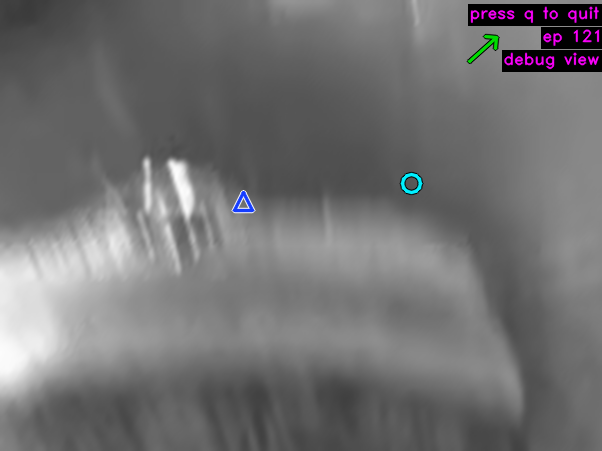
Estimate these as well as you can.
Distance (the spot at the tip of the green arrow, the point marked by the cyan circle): 1.8 centimetres
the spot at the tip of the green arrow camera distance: 8.5 centimetres
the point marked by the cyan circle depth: 8.8 centimetres
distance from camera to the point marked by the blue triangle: 8.5 centimetres
